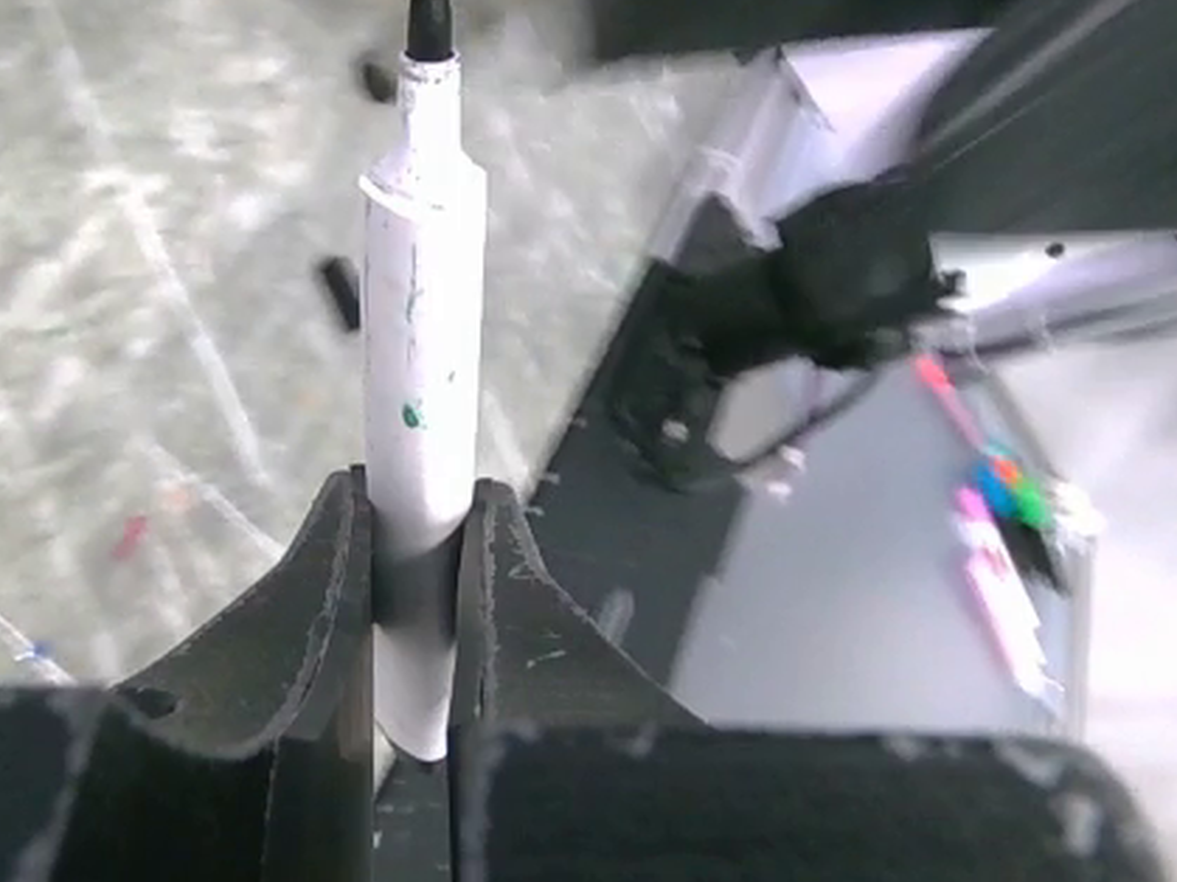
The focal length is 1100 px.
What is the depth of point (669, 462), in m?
0.556
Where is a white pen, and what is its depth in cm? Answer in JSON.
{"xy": [422, 189], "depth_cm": 10.3}
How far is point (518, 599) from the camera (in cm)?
10.3
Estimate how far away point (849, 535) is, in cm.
68.6
